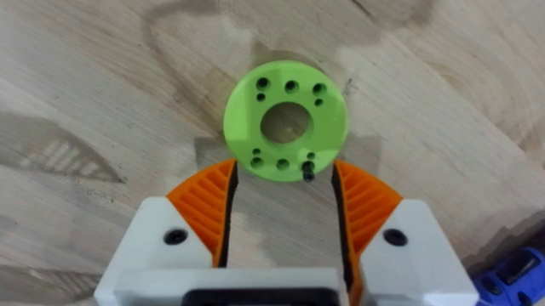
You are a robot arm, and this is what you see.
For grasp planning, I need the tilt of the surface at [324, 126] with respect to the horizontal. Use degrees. About 2°.
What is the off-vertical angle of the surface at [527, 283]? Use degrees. About 72°.
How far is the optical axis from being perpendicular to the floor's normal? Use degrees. About 65°.
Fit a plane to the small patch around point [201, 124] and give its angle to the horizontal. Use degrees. About 0°.
